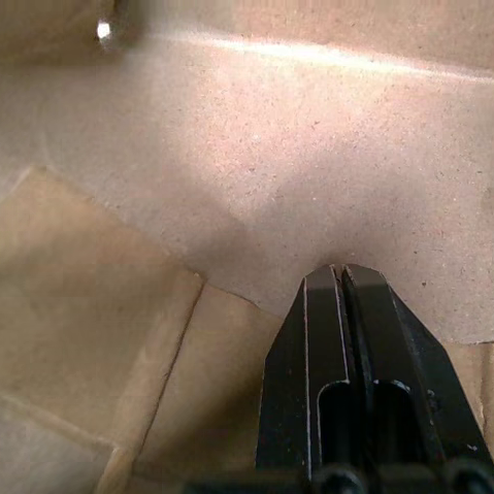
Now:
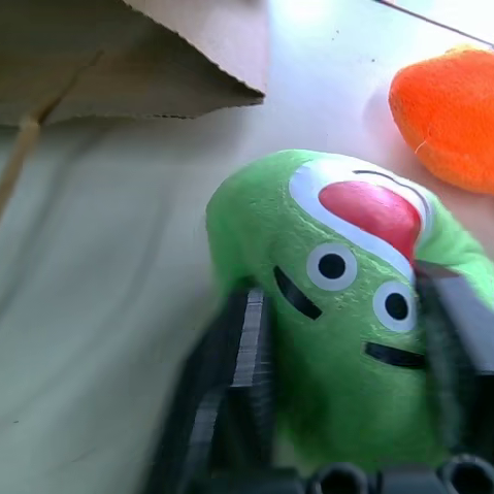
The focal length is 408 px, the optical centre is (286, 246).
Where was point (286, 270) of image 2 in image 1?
moved
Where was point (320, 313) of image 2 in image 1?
moved
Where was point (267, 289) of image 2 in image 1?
moved
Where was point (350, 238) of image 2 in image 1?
out of view
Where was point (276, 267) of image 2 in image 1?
moved
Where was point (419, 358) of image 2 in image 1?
moved
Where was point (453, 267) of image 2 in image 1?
moved
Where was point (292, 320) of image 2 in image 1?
moved
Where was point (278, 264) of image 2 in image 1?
moved
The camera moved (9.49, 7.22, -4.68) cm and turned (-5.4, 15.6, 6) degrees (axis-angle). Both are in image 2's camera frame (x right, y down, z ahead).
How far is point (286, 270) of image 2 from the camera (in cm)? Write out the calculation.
In image 1: it moved, so can't triangulate
Estimated depth ≈ 8.2 cm
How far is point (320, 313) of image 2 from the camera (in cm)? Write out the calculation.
In image 1: it moved, so can't triangulate
Estimated depth ≈ 7.7 cm
